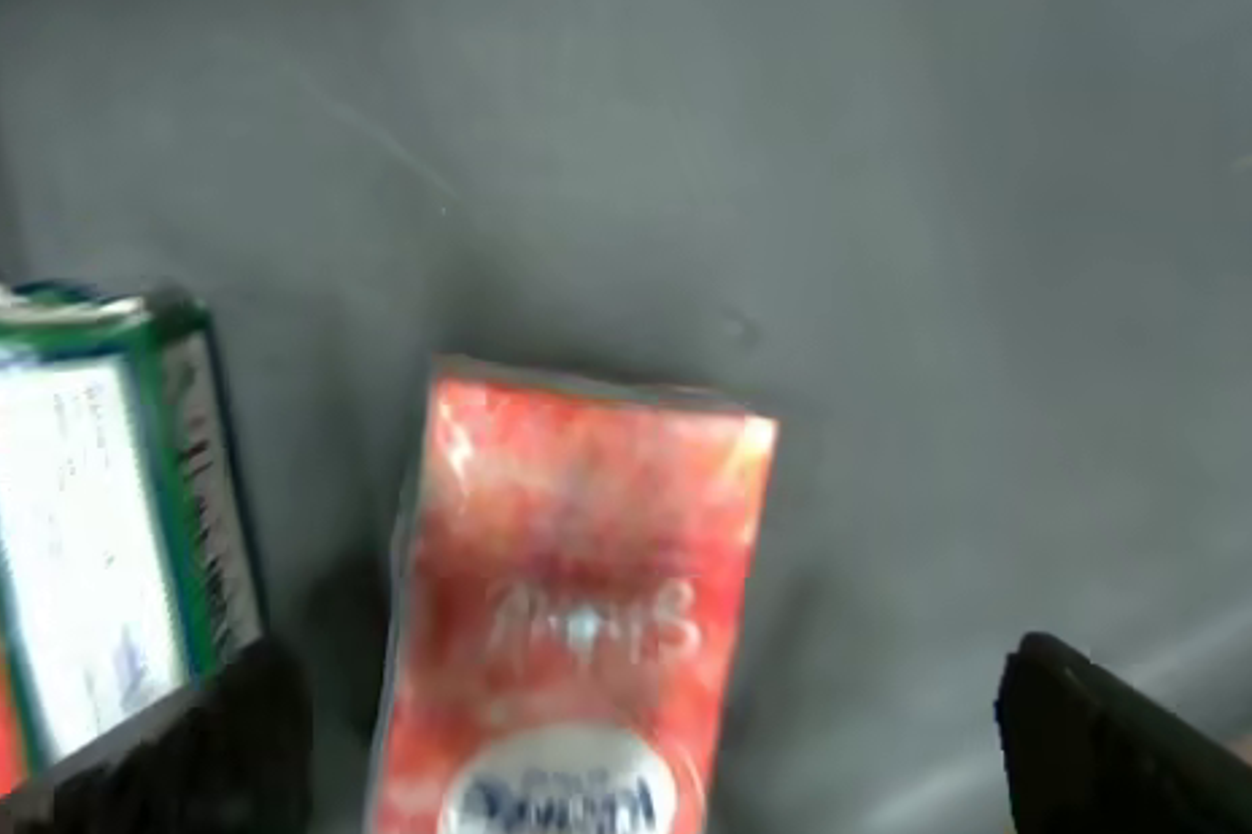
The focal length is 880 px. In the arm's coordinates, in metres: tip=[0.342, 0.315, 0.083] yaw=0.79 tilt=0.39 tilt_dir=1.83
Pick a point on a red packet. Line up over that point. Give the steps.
Red packet: at (565, 616)
Going straight down, the gripper lands at: (620, 608)
Gap right in the image ≈ -0.007 m
Gap up in the image ≈ -0.001 m
Image right, in the arm's axes = (cos(yaw), sin(yaw)) = (cos(0.79), sin(0.79)) = (0.704, 0.710)
Image up, in the arm's axes = (-sin(yaw), cos(yaw)) = (-0.710, 0.704)
Move = gap right × image right + gap up × image up = -0.007 × (0.704, 0.710) + (-0.001) × (-0.710, 0.704) = (-0.004, -0.006) m
Target = tip + move = (0.342, 0.315) + (-0.004, -0.006) = (0.338, 0.309) m
Length of the move = √((-0.004)² + (-0.006)²) = 0.007 m
Lined up already (within 0.02 m)? 0.007 < 0.02, so yes
